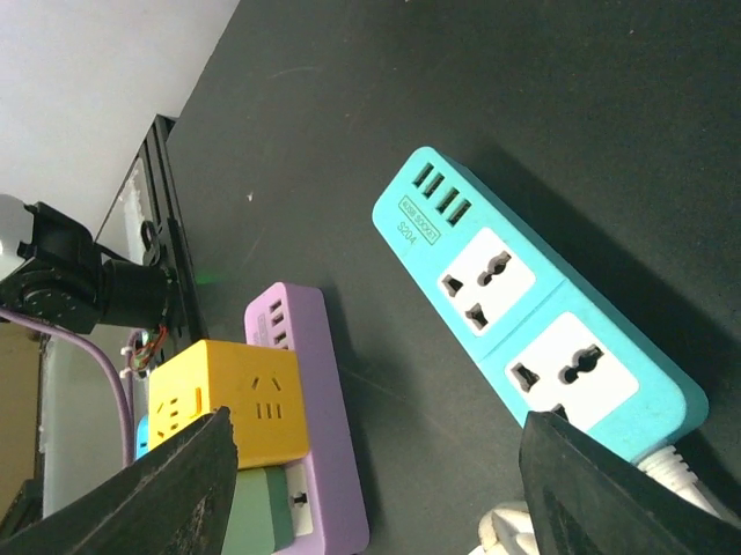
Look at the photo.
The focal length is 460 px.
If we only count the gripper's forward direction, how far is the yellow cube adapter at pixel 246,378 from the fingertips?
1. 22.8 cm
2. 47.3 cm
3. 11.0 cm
3
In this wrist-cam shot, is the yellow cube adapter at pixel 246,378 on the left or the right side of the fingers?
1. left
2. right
1
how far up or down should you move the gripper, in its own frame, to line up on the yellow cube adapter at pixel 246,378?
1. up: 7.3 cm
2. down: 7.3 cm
2
